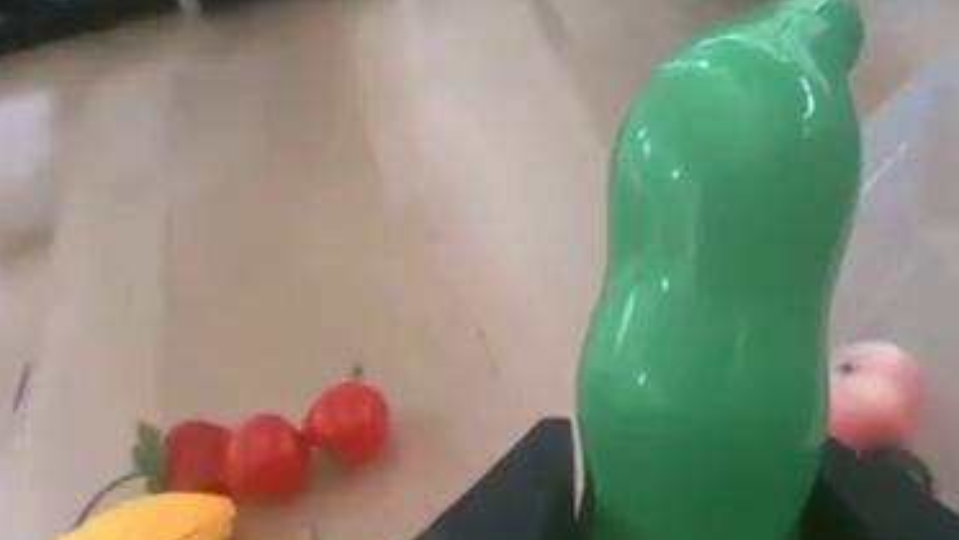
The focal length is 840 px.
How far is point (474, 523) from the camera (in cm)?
7.4
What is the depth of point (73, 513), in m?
0.27
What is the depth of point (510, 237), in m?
0.33
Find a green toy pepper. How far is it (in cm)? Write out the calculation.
Location: (739, 147)
Opposite edges: (579, 368), (824, 393)
Size in pixels = sqrt((824 - 579)^2 + (393 - 368)^2) = 246 px
Physical size: about 2.6 cm
Depth = focal length * physical size / size in pixels = 840 * 2.6 / 246 = 8.9 cm
